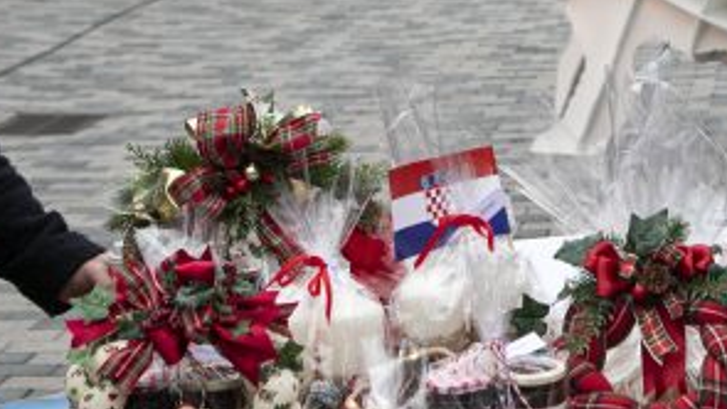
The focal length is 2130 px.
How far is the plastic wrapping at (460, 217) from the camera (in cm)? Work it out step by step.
Edges: (430, 87), (438, 347)
Real size ~ 35.4 cm
Size in pixels = sqrt((438 - 430)**2 + (347 - 87)**2) = 260 px
Depth = focal length * real size / size in pixels = 2130 * 35.4 / 260 = 290.0 cm
